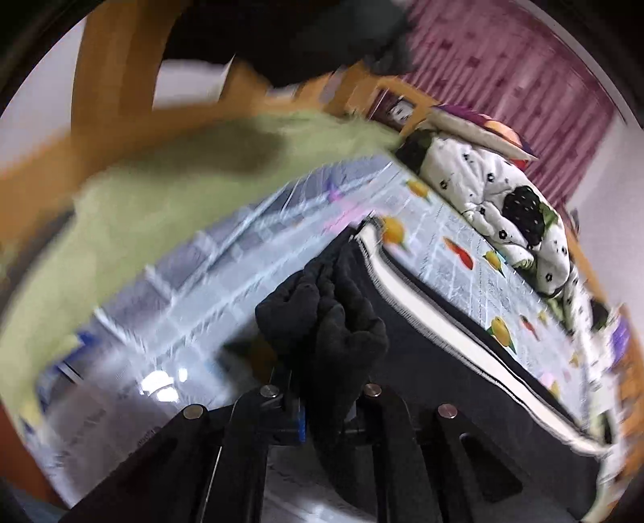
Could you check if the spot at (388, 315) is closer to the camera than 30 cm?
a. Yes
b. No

a

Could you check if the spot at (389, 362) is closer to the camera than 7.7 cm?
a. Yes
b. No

b

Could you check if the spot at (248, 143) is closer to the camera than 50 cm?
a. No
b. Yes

b

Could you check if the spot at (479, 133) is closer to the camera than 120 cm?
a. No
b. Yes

b

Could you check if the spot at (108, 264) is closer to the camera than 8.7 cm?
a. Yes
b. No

b

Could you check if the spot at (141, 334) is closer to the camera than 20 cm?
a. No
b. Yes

b

